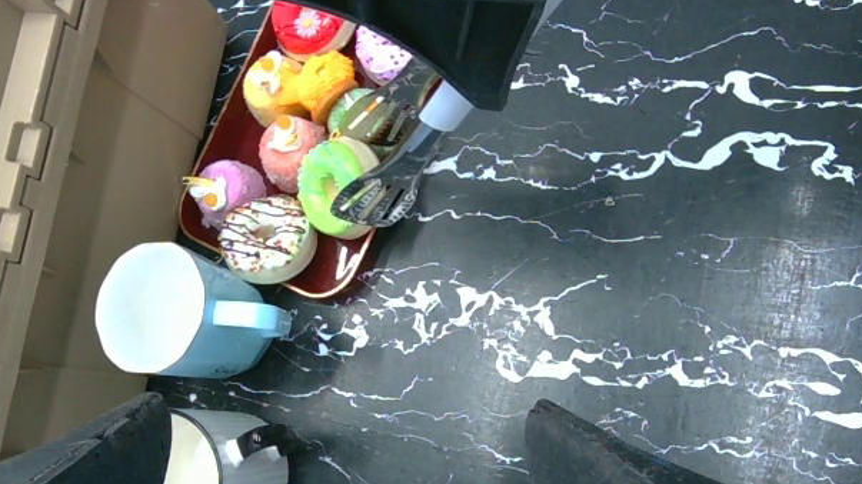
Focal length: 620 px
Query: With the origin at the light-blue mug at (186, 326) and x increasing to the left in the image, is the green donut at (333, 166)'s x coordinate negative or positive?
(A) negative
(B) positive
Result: (A)
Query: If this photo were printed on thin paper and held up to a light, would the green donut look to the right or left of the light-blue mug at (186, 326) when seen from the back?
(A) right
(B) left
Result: (B)
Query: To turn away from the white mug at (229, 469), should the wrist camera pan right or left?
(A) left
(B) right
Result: (B)
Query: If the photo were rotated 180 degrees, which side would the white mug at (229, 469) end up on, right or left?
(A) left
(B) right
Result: (B)
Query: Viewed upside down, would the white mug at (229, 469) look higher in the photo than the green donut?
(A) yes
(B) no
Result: (A)
